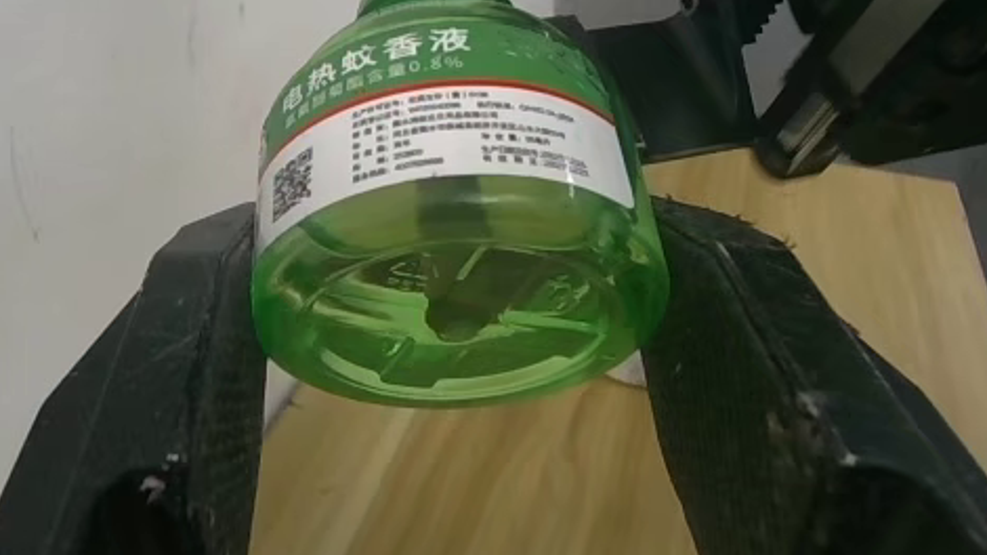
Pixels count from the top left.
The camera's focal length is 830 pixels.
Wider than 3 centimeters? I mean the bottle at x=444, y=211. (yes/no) yes
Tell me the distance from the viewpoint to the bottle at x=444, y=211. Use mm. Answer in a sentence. The bottle at x=444, y=211 is at a depth of 67 millimeters.
